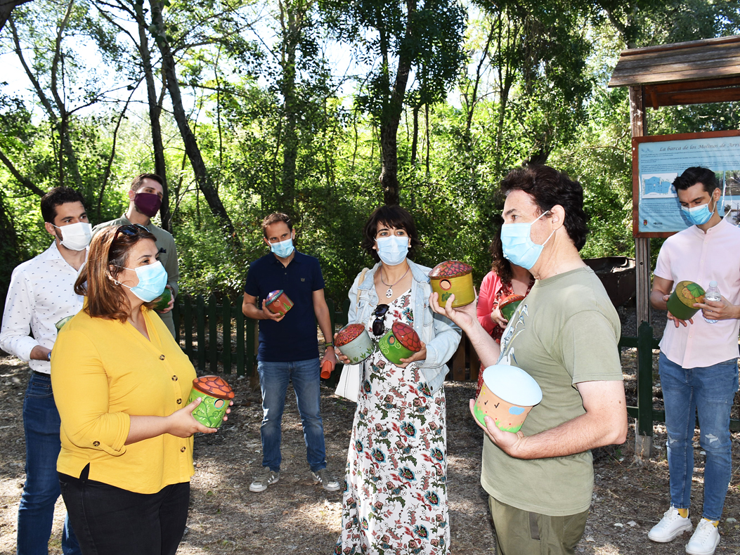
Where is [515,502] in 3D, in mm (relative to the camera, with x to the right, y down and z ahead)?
(458, 708, 1729)

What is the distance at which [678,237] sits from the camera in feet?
11.6

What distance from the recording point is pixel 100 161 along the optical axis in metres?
14.4

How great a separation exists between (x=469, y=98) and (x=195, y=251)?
13243 millimetres

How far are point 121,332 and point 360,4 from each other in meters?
6.86

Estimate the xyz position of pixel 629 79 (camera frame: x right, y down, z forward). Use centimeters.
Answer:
(206, -158, 435)

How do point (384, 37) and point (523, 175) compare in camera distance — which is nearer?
point (523, 175)

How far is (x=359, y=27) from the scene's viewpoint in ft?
25.8

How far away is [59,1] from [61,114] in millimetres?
4647

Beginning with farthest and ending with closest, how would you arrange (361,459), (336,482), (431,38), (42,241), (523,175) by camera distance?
1. (42,241)
2. (431,38)
3. (336,482)
4. (361,459)
5. (523,175)

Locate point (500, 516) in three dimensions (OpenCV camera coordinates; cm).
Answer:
(42, 78, 180)

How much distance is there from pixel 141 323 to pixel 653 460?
4.26m

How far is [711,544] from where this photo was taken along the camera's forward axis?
3.28m

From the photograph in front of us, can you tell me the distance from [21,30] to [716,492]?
19.8 m

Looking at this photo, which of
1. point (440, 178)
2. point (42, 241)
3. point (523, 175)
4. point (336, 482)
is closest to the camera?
point (523, 175)

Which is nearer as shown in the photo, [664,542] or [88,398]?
[88,398]

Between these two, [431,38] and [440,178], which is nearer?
[431,38]

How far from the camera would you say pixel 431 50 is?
24.8ft

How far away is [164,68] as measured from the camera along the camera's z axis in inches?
486

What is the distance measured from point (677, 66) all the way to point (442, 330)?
3.02 metres

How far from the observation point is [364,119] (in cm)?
1014

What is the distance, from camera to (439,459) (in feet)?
9.69

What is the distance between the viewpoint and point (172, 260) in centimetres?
427
